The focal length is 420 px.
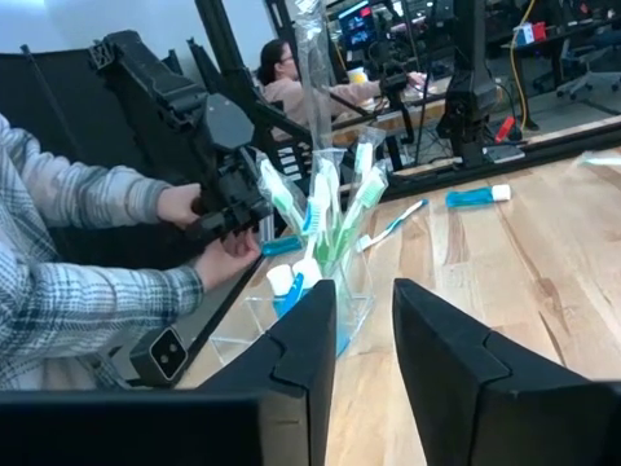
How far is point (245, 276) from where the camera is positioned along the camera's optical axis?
26.05 inches

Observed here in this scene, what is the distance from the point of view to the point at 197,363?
0.474 m

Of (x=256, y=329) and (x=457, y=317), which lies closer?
(x=457, y=317)

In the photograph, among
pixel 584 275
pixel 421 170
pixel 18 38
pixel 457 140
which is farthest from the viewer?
pixel 18 38

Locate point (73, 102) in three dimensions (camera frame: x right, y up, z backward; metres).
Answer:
(-1.536, 0.844, -2.814)

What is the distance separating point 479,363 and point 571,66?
5159 millimetres

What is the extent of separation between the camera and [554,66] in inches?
162.01

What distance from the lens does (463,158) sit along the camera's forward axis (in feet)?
2.399

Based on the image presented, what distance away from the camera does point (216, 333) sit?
523mm

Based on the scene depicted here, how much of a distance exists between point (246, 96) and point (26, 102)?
2.434 meters

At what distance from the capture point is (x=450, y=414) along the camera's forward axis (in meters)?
0.071

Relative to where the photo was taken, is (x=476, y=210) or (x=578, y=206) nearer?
(x=578, y=206)

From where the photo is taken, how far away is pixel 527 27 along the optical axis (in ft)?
12.533

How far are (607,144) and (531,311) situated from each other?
1.525 feet

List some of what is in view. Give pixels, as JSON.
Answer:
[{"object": "plaid sleeve", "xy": [10, 246]}]

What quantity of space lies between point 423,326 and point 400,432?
0.830 feet

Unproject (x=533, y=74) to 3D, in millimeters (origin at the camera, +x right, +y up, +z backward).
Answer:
(2275, 1616, -4181)

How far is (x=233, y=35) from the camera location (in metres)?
0.749
